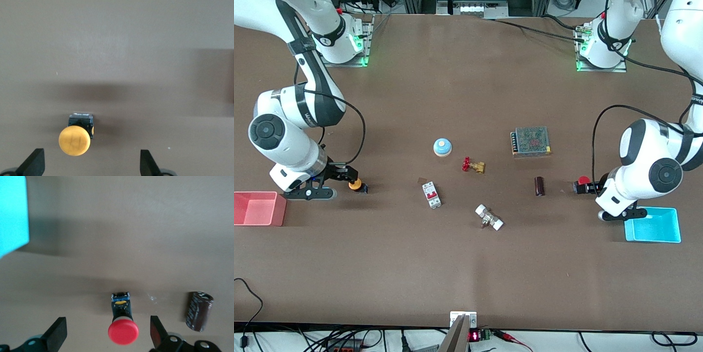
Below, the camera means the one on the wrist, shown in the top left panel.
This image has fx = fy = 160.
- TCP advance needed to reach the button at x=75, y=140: 3 centimetres.
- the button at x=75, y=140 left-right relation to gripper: Left.
